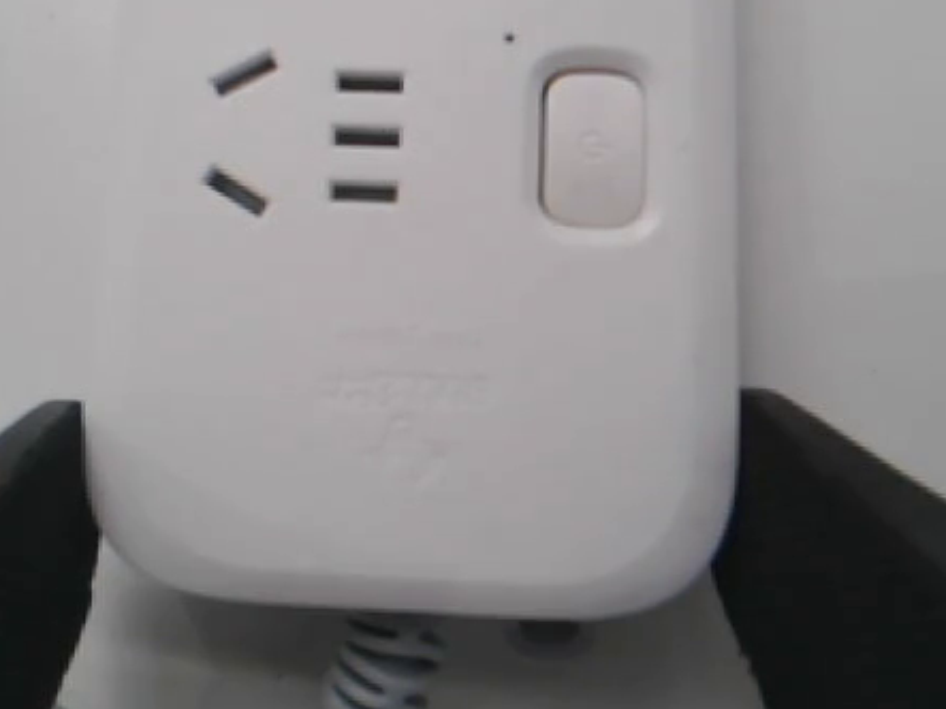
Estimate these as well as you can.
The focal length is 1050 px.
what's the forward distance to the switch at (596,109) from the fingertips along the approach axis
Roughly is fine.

Close to 1cm.

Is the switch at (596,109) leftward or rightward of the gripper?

Going by the photo, right.

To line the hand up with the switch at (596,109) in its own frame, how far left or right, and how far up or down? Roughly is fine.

Shift 2cm to the right and 4cm up.

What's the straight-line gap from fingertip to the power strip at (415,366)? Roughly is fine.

2cm.

